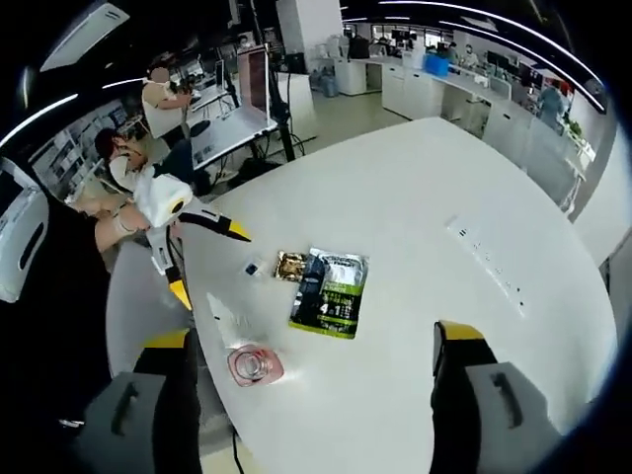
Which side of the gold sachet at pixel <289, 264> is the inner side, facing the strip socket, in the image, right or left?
right
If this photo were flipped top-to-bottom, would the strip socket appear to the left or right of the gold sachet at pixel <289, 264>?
right
